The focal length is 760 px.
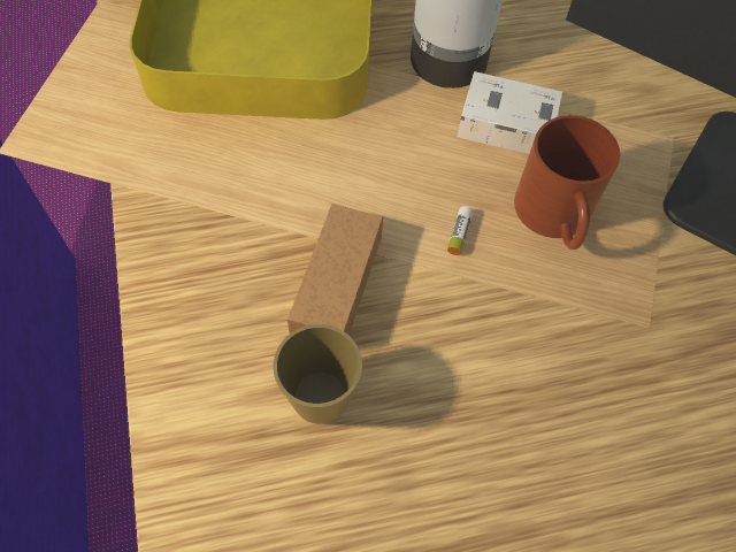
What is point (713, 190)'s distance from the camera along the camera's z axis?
76.8 cm

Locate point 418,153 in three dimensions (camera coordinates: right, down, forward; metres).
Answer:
(0.052, -0.128, 0.792)

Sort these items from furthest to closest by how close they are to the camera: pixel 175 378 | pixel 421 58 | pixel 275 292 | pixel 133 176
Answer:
pixel 421 58 → pixel 133 176 → pixel 275 292 → pixel 175 378

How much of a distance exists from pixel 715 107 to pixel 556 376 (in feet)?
1.26

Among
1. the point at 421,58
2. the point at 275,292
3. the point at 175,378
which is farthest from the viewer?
the point at 421,58

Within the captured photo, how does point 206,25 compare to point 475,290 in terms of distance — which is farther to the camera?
point 206,25

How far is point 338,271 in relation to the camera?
677 millimetres

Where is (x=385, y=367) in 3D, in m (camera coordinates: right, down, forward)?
(0.016, 0.082, 0.677)

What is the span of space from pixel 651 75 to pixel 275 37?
42.9cm

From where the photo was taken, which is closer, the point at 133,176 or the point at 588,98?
the point at 133,176

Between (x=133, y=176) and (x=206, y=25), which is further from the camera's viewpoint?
(x=206, y=25)

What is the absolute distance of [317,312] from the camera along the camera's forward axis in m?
0.66

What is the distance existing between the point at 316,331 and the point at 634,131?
0.43 metres

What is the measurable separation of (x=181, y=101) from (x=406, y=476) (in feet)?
1.48

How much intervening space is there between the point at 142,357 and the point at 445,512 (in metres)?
0.30

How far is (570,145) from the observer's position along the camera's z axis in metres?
0.74

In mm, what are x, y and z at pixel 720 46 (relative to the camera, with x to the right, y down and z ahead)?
(314, -204, 673)

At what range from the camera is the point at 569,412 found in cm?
66.1

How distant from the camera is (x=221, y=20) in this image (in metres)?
0.87

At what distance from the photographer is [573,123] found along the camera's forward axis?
2.326 feet

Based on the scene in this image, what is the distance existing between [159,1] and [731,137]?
2.141 ft

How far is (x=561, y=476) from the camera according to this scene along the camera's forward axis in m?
0.63

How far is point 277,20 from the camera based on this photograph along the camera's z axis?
876 mm
